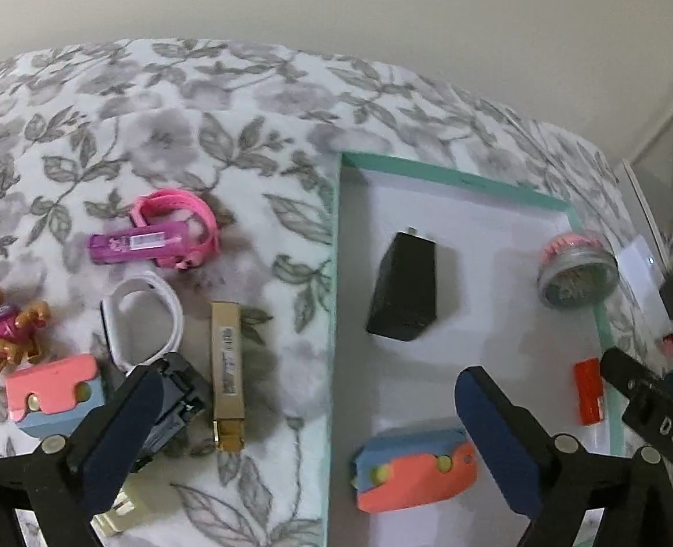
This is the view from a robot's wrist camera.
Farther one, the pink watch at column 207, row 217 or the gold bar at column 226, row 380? the pink watch
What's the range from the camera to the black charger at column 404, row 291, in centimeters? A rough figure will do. 18 cm
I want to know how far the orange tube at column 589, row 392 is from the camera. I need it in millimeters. 208 mm
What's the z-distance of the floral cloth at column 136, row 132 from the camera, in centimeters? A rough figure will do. 25 cm
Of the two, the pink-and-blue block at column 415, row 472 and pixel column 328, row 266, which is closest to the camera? the pink-and-blue block at column 415, row 472
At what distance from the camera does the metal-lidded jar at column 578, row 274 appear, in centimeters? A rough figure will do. 21 cm
